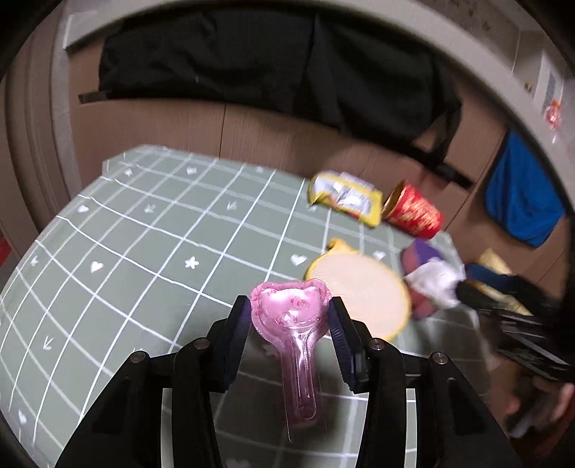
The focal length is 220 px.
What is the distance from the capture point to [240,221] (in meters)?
0.246

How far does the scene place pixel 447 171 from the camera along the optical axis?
280mm

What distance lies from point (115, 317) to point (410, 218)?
36.3 centimetres

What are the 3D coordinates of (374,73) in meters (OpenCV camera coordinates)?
(0.114, -0.225, 0.211)

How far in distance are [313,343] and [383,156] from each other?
0.966 feet

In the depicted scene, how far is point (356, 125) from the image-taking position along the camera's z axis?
26.9cm

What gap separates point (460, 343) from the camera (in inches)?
7.43

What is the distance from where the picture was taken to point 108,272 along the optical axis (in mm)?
156

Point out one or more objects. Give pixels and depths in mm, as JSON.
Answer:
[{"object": "pink heart-shaped plastic package", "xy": [299, 360], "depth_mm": 111}]

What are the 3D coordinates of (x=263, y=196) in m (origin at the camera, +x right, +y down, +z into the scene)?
(-0.033, -0.063, 0.291)

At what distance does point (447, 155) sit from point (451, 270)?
20.9 cm

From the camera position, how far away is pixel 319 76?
0.210 metres

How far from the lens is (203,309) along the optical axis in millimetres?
164

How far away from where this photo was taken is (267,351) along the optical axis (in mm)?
153

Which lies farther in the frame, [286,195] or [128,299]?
[286,195]

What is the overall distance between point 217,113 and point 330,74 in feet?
0.609

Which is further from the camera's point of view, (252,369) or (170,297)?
(170,297)

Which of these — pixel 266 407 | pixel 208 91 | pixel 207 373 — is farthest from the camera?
pixel 208 91
